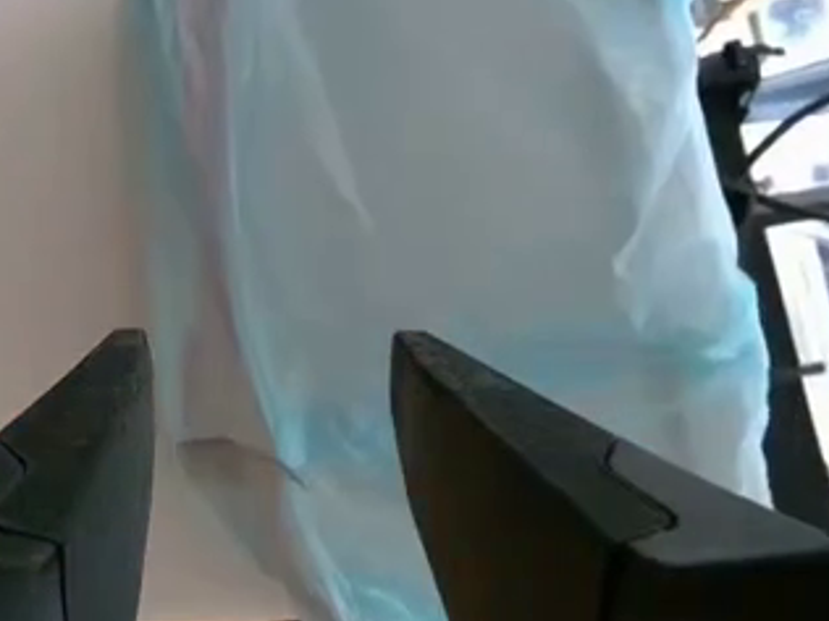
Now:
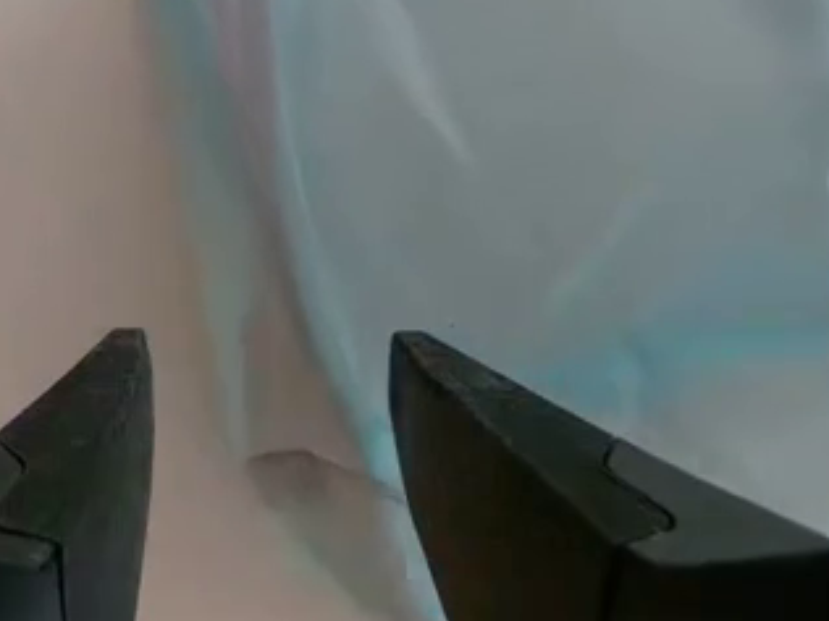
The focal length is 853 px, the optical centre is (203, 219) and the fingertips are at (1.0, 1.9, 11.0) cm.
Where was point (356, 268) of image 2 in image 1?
[281, 295]
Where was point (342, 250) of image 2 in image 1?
[271, 281]
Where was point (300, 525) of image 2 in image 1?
[219, 502]
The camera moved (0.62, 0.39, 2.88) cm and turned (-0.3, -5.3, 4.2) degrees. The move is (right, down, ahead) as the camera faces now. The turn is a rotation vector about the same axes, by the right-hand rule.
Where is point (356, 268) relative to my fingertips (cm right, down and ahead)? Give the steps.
Same point in image 1: (281, 295)
Lens distortion: small
Without the rotation = (281, 295) rotated by (0.3, 5.3, -4.2) degrees = (367, 283)
Parallax in y = 283 − 268 = 15 px
Pixels from centre = 283 − 219 = 64 px
Depth = (focal length × move down − pixels from centre × move ahead) ÷ parallax = (853 × 0.39 − 64 × 2.88) ÷ 15 = (332.67 − 184.32) ÷ 15 = 148.35 ÷ 15 = 9.9 cm
Right of the camera = (x − centre x) × depth ÷ focal length = (356 − 203) × 9.9 ÷ 853 = 1.8 cm
Down from the camera = (y − centre y) × depth ÷ focal length = (268 − 219) × 9.9 ÷ 853 = 0.6 cm
From the fingertips = (right, down, depth) − fingertips = (1.8, 0.6, 9.9) − (1.0, 1.9, 11.0) = (0.8, -1.3, -1.1) cm
Is that point where the fingertips would close? maybe
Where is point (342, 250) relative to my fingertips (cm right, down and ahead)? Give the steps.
Same point in image 1: (271, 281)
Lens distortion: small
Without the rotation = (271, 281) rotated by (0.3, 5.3, -4.2) degrees = (355, 269)
Parallax in y = 269 − 250 = 19 px
Pixels from centre = 269 − 219 = 50 px
Depth = (focal length × move down − pixels from centre × move ahead) ÷ parallax = (853 × 0.39 − 50 × 2.88) ÷ 19 = (332.67 − 144) ÷ 19 = 188.67 ÷ 19 = 9.9 cm
Right of the camera = (x − centre x) × depth ÷ focal length = (342 − 203) × 9.9 ÷ 853 = 1.6 cm
Down from the camera = (y − centre y) × depth ÷ focal length = (250 − 219) × 9.9 ÷ 853 = 0.4 cm
From the fingertips = (right, down, depth) − fingertips = (1.6, 0.4, 9.9) − (1.0, 1.9, 11.0) = (0.6, -1.5, -1.1) cm
Is that point where the fingertips would close? maybe
